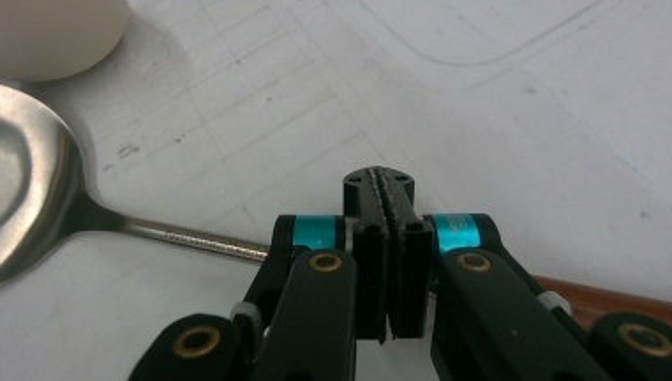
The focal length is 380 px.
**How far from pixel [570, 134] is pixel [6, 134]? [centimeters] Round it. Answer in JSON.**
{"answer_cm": 22}

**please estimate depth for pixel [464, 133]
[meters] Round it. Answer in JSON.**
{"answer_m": 0.13}

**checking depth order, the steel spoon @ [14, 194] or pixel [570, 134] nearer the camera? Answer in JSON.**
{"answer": "pixel [570, 134]"}

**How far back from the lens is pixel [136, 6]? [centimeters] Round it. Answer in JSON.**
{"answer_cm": 18}

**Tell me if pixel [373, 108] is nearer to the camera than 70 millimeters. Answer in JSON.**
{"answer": false}

